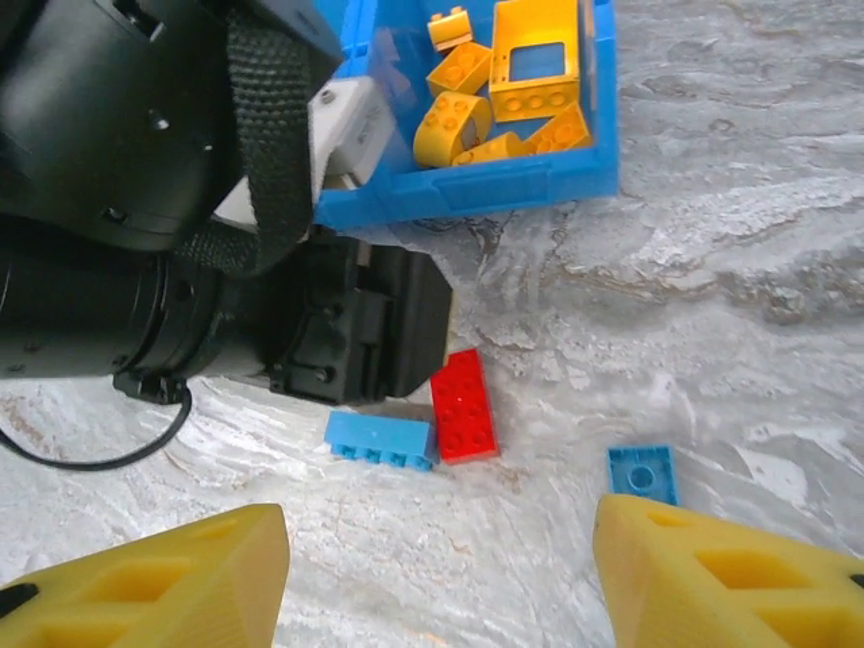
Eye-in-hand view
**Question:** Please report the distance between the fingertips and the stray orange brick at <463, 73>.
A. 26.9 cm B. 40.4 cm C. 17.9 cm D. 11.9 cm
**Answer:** B

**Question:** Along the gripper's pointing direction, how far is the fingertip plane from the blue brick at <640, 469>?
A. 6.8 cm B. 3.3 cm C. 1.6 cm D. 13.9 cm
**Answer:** D

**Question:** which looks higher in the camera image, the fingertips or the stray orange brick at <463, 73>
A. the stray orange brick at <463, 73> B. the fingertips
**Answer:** A

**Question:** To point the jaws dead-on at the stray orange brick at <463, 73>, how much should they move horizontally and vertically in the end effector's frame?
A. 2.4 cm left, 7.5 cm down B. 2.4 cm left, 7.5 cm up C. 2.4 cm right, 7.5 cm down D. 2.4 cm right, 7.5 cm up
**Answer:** D

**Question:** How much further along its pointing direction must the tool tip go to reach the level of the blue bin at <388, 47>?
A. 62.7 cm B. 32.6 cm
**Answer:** B

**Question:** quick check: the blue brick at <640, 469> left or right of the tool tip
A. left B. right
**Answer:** B

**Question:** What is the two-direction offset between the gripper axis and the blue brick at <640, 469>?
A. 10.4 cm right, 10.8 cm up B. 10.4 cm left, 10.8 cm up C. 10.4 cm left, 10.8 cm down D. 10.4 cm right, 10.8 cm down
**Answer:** D

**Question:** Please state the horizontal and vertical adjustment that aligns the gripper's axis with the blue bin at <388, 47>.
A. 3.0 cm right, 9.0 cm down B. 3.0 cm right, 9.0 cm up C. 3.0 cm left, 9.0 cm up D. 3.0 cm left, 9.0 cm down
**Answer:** C

